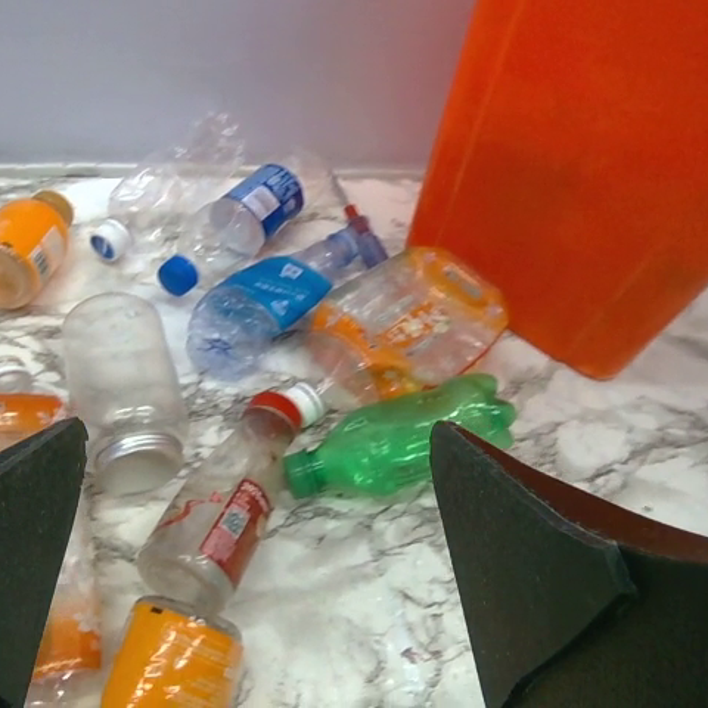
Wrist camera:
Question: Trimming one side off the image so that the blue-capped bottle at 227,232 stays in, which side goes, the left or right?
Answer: right

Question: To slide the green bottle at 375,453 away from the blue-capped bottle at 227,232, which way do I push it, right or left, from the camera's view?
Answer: right

